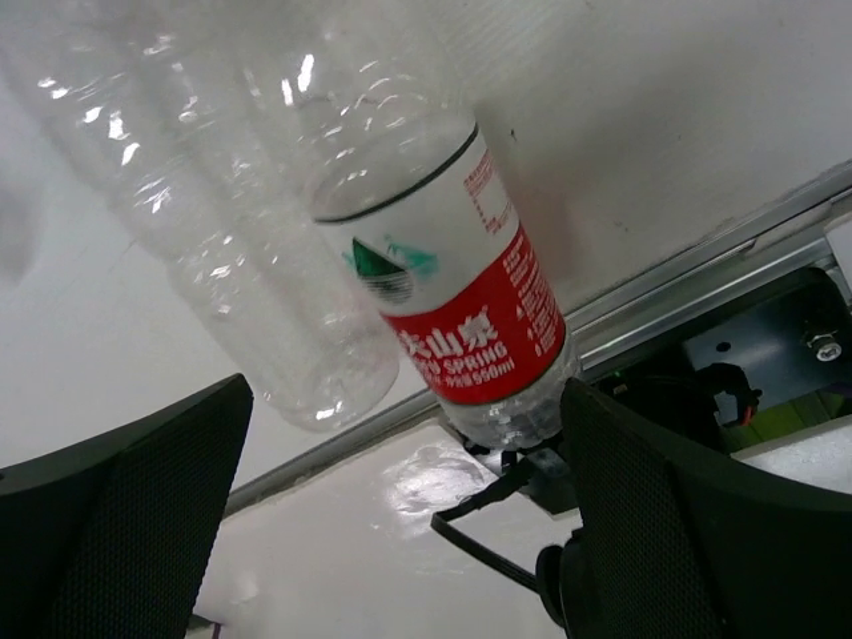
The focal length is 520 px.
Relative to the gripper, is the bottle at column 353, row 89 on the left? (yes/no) yes
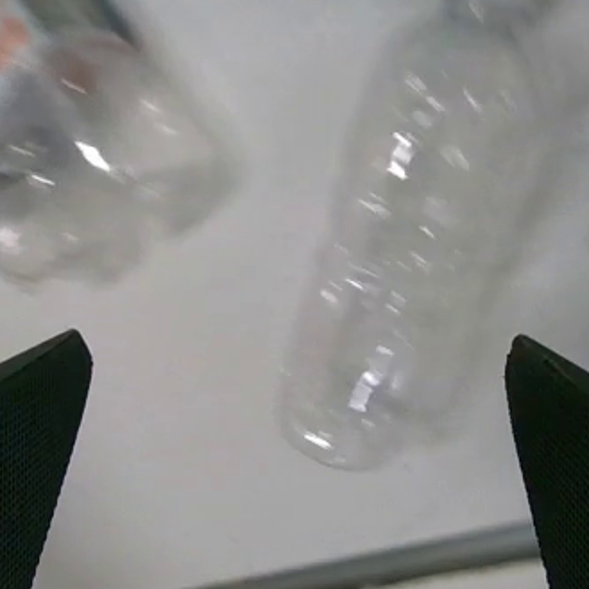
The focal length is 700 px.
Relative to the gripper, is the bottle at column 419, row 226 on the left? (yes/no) no
